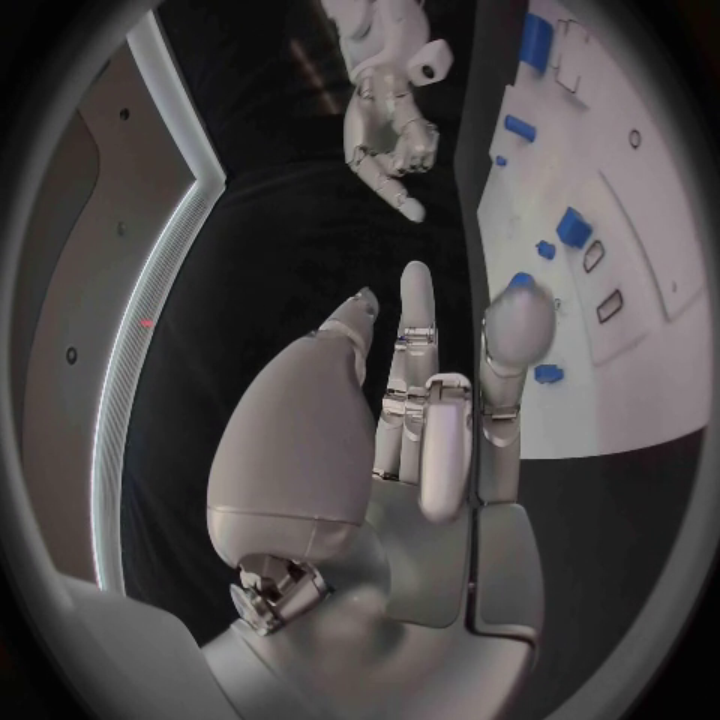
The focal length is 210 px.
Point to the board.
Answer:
(600, 300)

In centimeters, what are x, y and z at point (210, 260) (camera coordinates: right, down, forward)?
(-80.7, -42.5, 85.4)

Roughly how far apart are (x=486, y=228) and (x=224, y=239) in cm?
119.7

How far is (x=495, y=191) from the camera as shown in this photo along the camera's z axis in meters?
0.255

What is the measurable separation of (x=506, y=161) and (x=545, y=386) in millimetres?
246

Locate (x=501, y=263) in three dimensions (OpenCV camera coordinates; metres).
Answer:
(0.212, -0.119, 0.255)

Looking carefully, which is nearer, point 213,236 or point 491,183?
point 491,183

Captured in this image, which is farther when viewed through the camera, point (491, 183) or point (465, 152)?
point (465, 152)

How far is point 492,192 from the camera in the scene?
0.268 metres

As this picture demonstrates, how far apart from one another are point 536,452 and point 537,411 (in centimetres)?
3.3

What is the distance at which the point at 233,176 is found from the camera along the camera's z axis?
121.1 centimetres

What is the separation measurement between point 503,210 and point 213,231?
56.22 inches

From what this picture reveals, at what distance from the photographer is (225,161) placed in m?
1.093

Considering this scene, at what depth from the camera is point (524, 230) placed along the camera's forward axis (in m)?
0.187

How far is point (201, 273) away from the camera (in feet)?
2.730

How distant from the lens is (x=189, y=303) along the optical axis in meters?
0.773

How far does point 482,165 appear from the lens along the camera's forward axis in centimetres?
29.8
